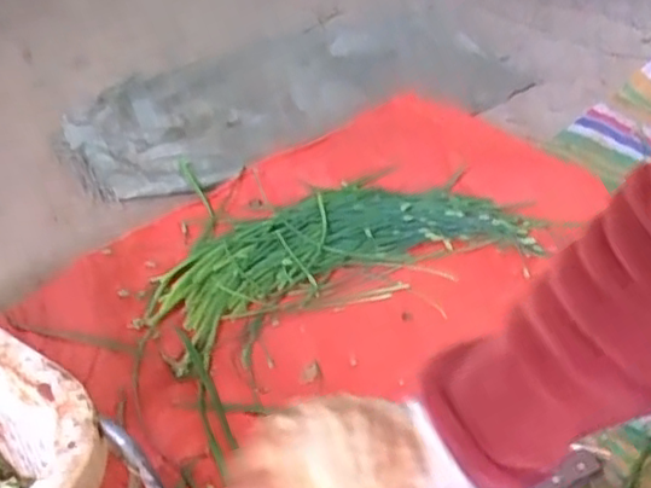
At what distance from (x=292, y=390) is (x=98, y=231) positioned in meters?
0.445

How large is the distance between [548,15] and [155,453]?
1149 mm

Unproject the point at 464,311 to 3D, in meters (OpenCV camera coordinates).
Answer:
(0.174, 0.084, 0.962)

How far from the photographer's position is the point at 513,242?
39.90 inches

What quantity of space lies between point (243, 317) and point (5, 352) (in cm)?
49.9

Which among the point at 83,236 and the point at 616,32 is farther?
the point at 616,32

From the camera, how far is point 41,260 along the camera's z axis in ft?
3.715

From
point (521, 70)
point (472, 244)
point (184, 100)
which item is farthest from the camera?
point (521, 70)

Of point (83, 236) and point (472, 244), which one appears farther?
point (83, 236)

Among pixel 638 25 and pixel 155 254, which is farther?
pixel 638 25

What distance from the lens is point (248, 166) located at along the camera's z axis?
113.6cm

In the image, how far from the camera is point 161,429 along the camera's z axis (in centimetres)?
84.5

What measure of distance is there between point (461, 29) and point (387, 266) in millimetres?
642

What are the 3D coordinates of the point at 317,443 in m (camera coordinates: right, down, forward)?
(-0.005, 0.107, 0.413)

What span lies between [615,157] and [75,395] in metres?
0.947

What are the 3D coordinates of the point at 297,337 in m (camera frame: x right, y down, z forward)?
(-0.034, 0.113, 0.931)

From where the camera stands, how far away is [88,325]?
94.4 centimetres

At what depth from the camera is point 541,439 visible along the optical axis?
1.316 feet

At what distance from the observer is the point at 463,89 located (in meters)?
1.358

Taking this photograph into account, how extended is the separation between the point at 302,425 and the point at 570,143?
0.858 meters

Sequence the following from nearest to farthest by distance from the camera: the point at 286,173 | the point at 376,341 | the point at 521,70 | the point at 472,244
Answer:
the point at 376,341 → the point at 472,244 → the point at 286,173 → the point at 521,70

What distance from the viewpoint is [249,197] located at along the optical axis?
109.7 cm

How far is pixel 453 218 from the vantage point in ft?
3.422
